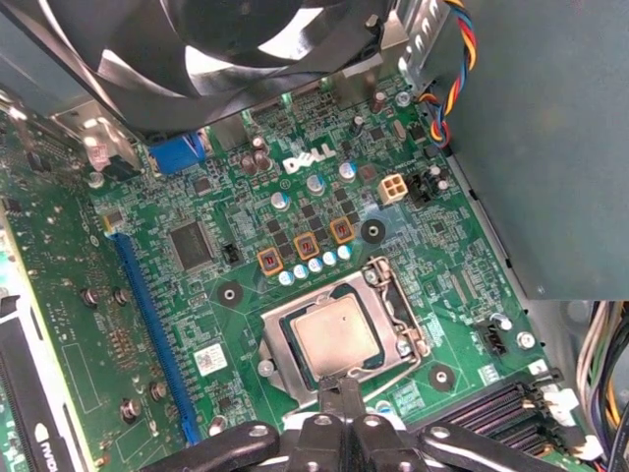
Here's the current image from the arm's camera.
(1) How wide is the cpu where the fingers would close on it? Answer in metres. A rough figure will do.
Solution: 0.03m
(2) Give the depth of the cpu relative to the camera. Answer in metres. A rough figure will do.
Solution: 0.18m
